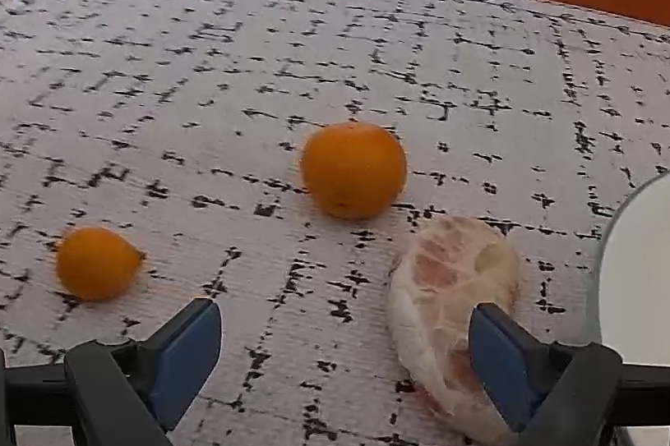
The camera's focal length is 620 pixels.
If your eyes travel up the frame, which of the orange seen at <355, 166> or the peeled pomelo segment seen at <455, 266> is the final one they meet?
the orange
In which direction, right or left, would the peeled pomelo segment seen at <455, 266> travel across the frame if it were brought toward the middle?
left
